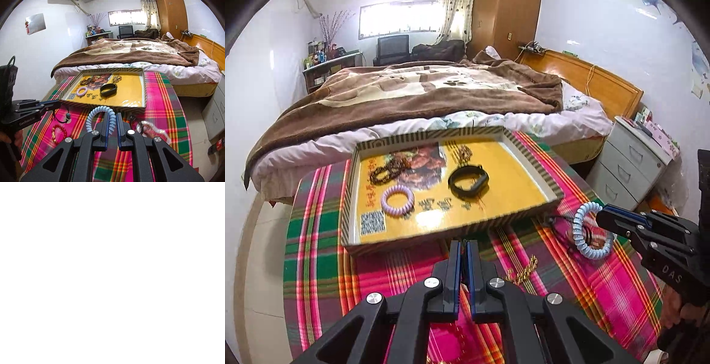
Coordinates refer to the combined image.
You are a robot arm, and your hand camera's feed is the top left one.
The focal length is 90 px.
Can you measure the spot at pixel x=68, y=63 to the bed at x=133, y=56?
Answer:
~61.8 centimetres
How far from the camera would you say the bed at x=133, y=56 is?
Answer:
~74.0 centimetres
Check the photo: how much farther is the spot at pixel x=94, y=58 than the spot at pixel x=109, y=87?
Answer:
~45.9 centimetres
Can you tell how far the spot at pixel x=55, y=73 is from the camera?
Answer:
~74.5 centimetres
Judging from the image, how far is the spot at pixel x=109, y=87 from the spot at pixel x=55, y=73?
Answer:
~73.4 centimetres
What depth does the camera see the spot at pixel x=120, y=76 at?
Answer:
~40.6 centimetres
